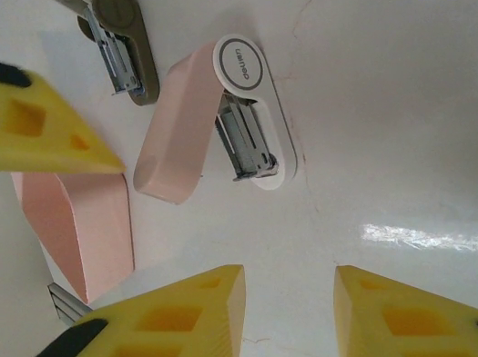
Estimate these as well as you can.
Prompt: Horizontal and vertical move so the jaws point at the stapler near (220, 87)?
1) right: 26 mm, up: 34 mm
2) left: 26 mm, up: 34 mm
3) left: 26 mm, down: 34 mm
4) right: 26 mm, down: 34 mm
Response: 2

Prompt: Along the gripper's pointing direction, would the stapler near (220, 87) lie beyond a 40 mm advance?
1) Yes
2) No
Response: 1

